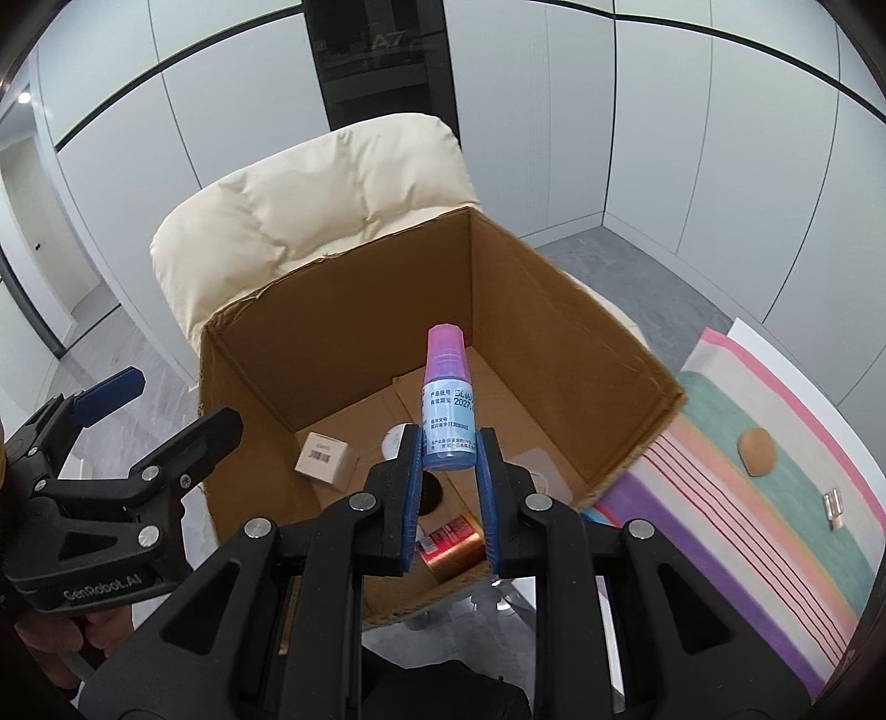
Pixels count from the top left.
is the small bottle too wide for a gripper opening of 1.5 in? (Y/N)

N

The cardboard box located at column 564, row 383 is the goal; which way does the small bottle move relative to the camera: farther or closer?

farther

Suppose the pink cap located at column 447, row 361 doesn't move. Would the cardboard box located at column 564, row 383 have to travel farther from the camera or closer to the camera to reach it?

closer

